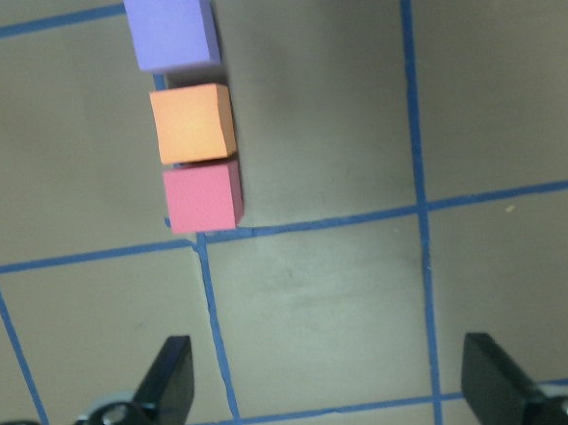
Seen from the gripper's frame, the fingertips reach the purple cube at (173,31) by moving 115mm to the left, 152mm up and 234mm forward.
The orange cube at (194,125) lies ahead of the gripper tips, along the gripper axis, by 244mm.
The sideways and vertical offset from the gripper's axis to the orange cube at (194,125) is 103mm to the left and 79mm up.
